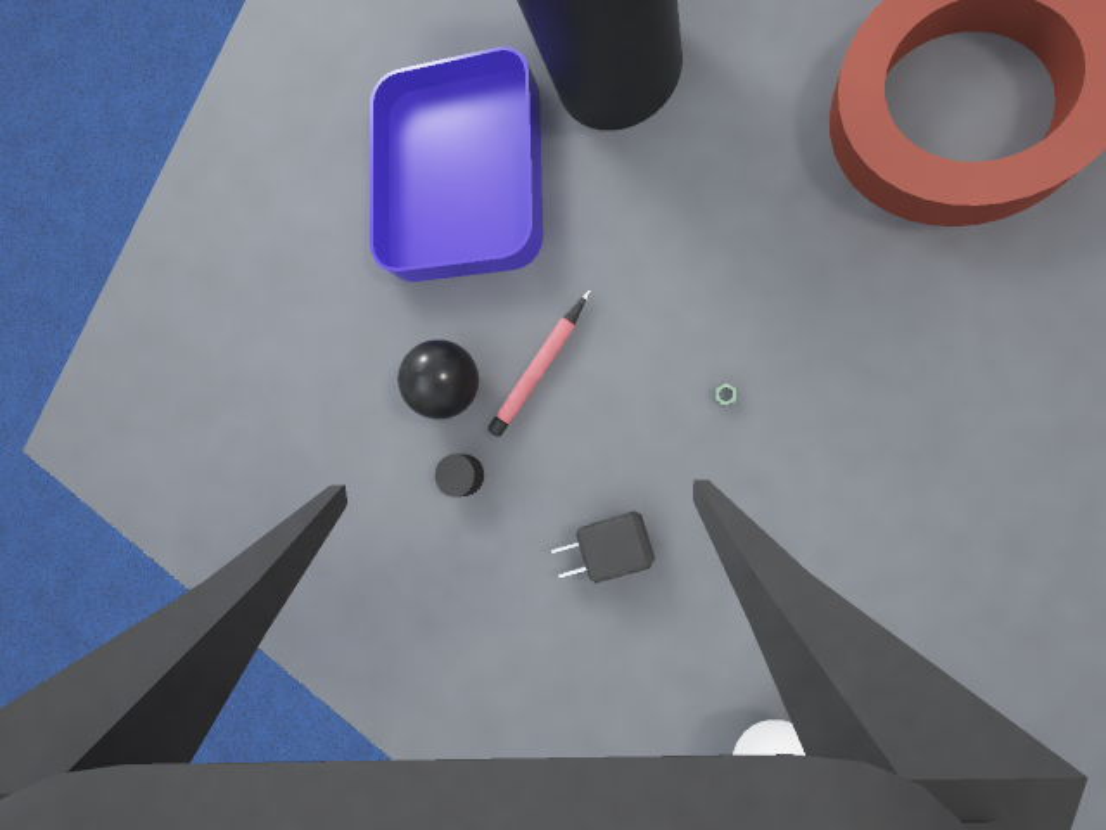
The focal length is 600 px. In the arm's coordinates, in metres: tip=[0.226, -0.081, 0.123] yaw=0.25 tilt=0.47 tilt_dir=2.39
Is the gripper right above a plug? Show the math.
Plug: at (612, 547)
Going straight down, the gripper lands at: (607, 479)
Gap right in the image ≈ 0.005 m
Gap up in the image ≈ -0.033 m
Image right, in the arm's axes = (cos(yaw), sin(yaw)) = (cos(0.25), sin(0.25)) = (0.969, 0.247)
Image up, in the arm's axes = (-sin(yaw), cos(yaw)) = (-0.247, 0.969)
Move = gap right · image right + gap up · image up = 0.005 · (0.969, 0.247) + (-0.033) · (-0.247, 0.969) = (0.013, -0.031) m
New position = tip + move = (0.226, -0.081) + (0.013, -0.031) = (0.239, -0.112) m
Length of the move = √(0.013² + (-0.031)²) = 0.034 m
Lined up (within 0.02 m)? 0.034 ≥ 0.02, so no
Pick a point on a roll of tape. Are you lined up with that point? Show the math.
Roll of tape: at (963, 185)
Going straight down, the gripper lands at: (607, 479)
Gap right in the image ≈ 0.163 m
Gap up in the image ≈ 0.126 m
Image right, in the arm's axes = (cos(yaw), sin(yaw)) = (cos(0.25), sin(0.25)) = (0.969, 0.247)
Image up, in the arm's axes = (-sin(yaw), cos(yaw)) = (-0.247, 0.969)
Move = gap right · image right + gap up · image up = 0.163 · (0.969, 0.247) + 0.126 · (-0.247, 0.969) = (0.127, 0.162) m
New position = tip + move = (0.226, -0.081) + (0.127, 0.162) = (0.353, 0.081) m
Length of the move = √(0.127² + 0.162²) = 0.206 m
Lined up (within 0.02 m)? 0.206 ≥ 0.02, so no
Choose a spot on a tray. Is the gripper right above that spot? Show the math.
Tray: at (457, 166)
Going straight down, the gripper lands at: (607, 479)
Gap right in the image ≈ -0.084 m
Gap up in the image ≈ 0.181 m
Image right, in the arm's axes = (cos(yaw), sin(yaw)) = (cos(0.25), sin(0.25)) = (0.969, 0.247)
Image up, in the arm's axes = (-sin(yaw), cos(yaw)) = (-0.247, 0.969)
Move = gap right · image right + gap up · image up = -0.084 · (0.969, 0.247) + 0.181 · (-0.247, 0.969) = (-0.126, 0.155) m
New position = tip + move = (0.226, -0.081) + (-0.126, 0.155) = (0.100, 0.074) m
Length of the move = √((-0.126)² + 0.155²) = 0.200 m
Lined up (within 0.02 m)? 0.200 ≥ 0.02, so no
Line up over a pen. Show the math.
Pen: at (536, 369)
Going straight down, the gripper lands at: (607, 479)
Gap right in the image ≈ -0.036 m
Gap up in the image ≈ 0.059 m
Image right, in the arm's axes = (cos(yaw), sin(yaw)) = (cos(0.25), sin(0.25)) = (0.969, 0.247)
Image up, in the arm's axes = (-sin(yaw), cos(yaw)) = (-0.247, 0.969)
Move = gap right · image right + gap up · image up = -0.036 · (0.969, 0.247) + 0.059 · (-0.247, 0.969) = (-0.049, 0.048) m
New position = tip + move = (0.226, -0.081) + (-0.049, 0.048) = (0.177, -0.033) m
Length of the move = √((-0.049)² + 0.048²) = 0.069 m
Lined up before the move (within 0.02 m)? 0.069 ≥ 0.02, so no
